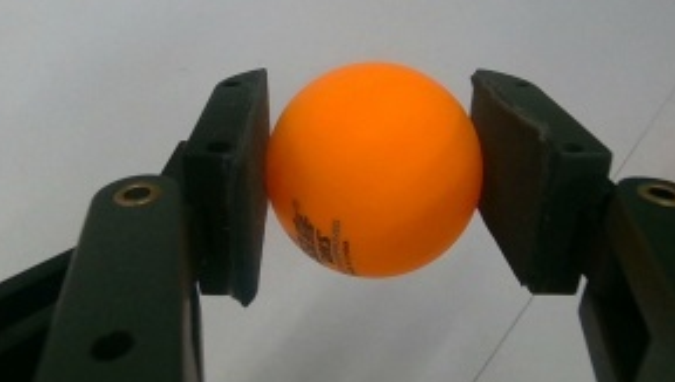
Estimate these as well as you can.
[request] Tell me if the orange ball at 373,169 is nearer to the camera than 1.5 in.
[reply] No.
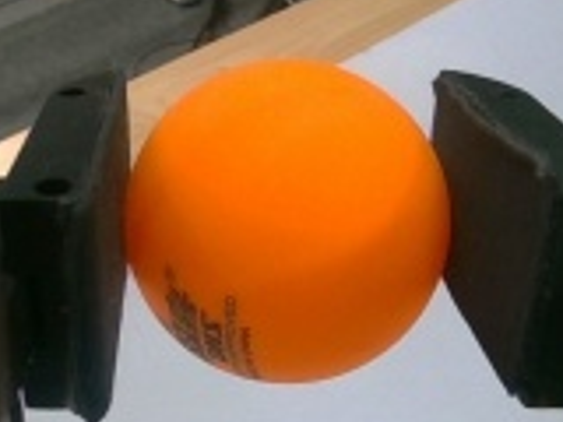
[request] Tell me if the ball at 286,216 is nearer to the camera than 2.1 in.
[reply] No.
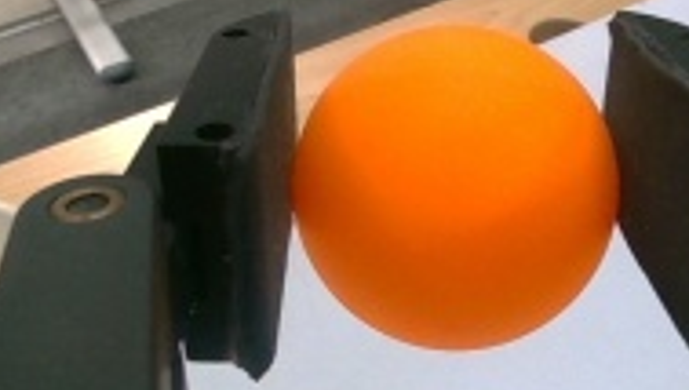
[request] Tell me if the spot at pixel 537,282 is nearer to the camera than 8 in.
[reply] Yes.
